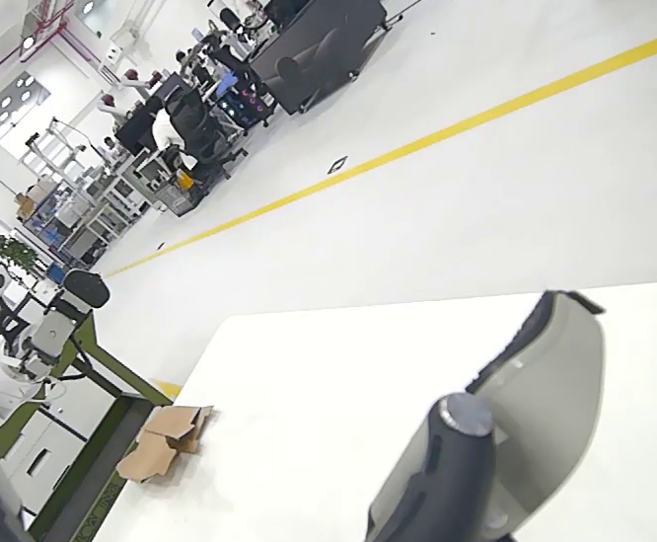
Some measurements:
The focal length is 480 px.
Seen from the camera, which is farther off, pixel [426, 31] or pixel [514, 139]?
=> pixel [426, 31]
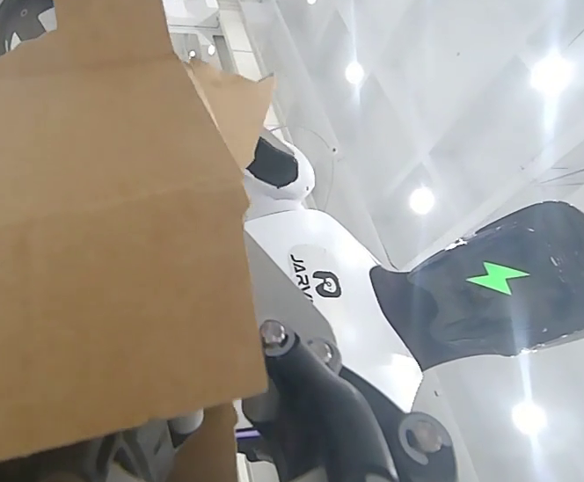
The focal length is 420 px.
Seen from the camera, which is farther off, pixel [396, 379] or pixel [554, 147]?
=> pixel [554, 147]
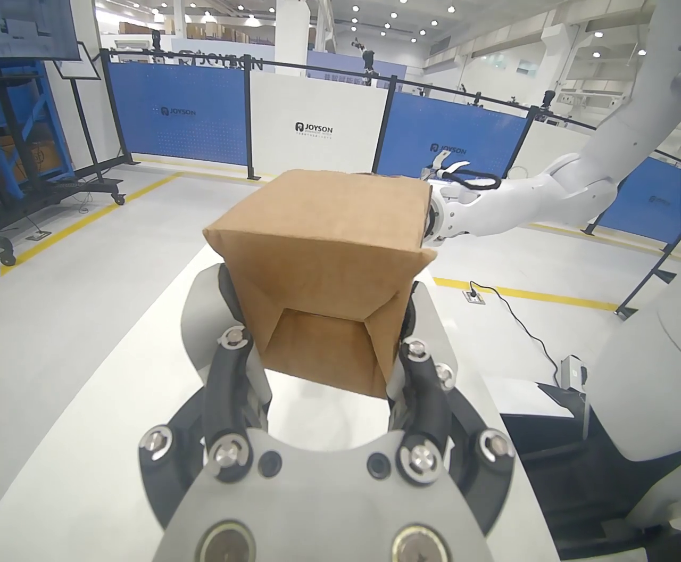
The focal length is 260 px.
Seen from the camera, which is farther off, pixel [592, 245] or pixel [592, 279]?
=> pixel [592, 245]
